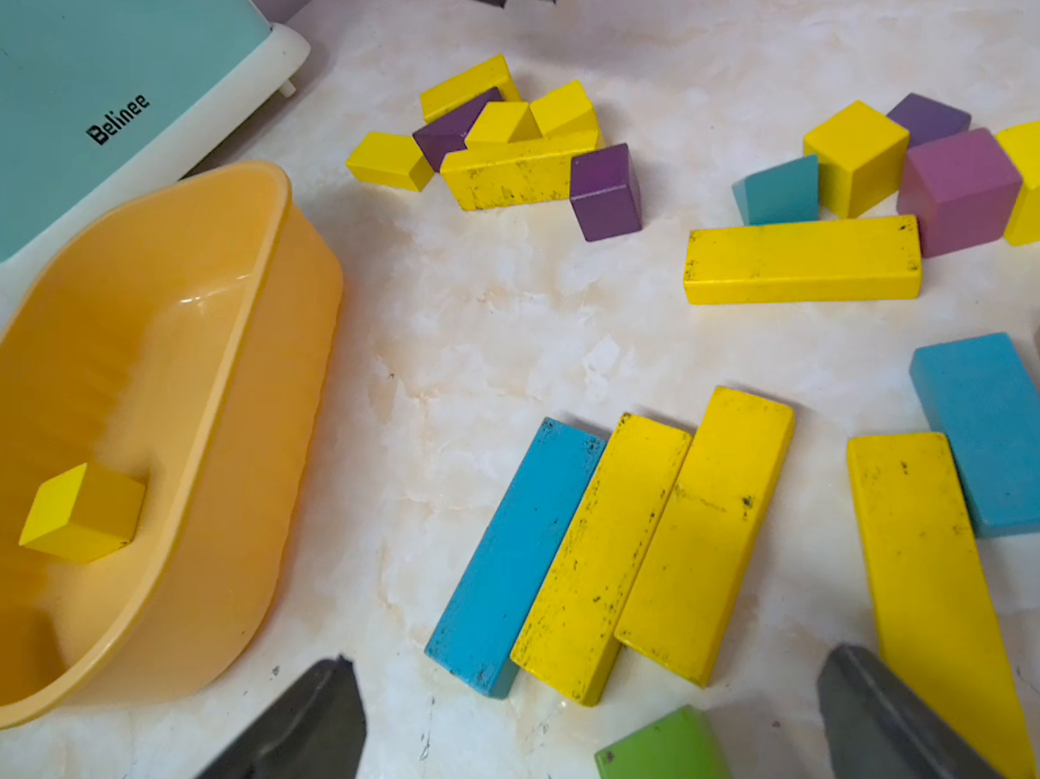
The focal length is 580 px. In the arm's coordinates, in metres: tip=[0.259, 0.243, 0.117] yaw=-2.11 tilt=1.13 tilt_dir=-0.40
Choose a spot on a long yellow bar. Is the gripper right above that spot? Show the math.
Long yellow bar: pixel (677, 612)
Where the gripper would land: (675, 738)
Offset right in the image ≈ 0.001 m
Offset up in the image ≈ 0.033 m
Image right, in the arm's axes = (cos(yaw), sin(yaw)) = (cos(-2.11), sin(-2.11)) = (-0.513, -0.858)
Image up, in the arm's axes = (-sin(yaw), cos(yaw)) = (0.858, -0.513)
Move = offset right * image right + offset up * image up = 0.001 * (-0.513, -0.858) + 0.033 * (0.858, -0.513) = (0.028, -0.018) m
Goal = tip + move = (0.259, 0.243) + (0.028, -0.018) = (0.287, 0.225) m
Distance to move = sqrt(0.028^2 + (-0.018)^2) = 0.033 m
Lined up (within 0.02 m)? 0.033 >= 0.02, so no
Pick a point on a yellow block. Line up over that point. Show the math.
Yellow block: pixel (563, 648)
Where the gripper would land: (675, 738)
Offset right in the image ≈ -0.037 m
Offset up in the image ≈ 0.025 m
Image right, in the arm's axes = (cos(yaw), sin(yaw)) = (cos(-2.11), sin(-2.11)) = (-0.513, -0.858)
Image up, in the arm's axes = (-sin(yaw), cos(yaw)) = (0.858, -0.513)
Move = offset right * image right + offset up * image up = -0.037 * (-0.513, -0.858) + 0.025 * (0.858, -0.513) = (0.040, 0.019) m
Goal = tip + move = (0.259, 0.243) + (0.040, 0.019) = (0.299, 0.262) m
Distance to move = sqrt(0.040^2 + 0.019^2) = 0.044 m
Lined up to begin with (within 0.02 m)? 0.044 >= 0.02, so no
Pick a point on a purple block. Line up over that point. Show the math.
Purple block: pixel (958, 191)
Where the gripper would land: (675, 738)
Offset right in the image ≈ 0.119 m
Offset up in the image ≈ 0.157 m
Image right, in the arm's axes = (cos(yaw), sin(yaw)) = (cos(-2.11), sin(-2.11)) = (-0.513, -0.858)
Image up, in the arm's axes = (-sin(yaw), cos(yaw)) = (0.858, -0.513)
Move = offset right * image right + offset up * image up = 0.119 * (-0.513, -0.858) + 0.157 * (0.858, -0.513) = (0.074, -0.183) m
Goal = tip + move = (0.259, 0.243) + (0.074, -0.183) = (0.333, 0.060) m
Distance to move = sqrt(0.074^2 + (-0.183)^2) = 0.197 m
Lined up to begin with (within 0.02 m)? 0.197 >= 0.02, so no
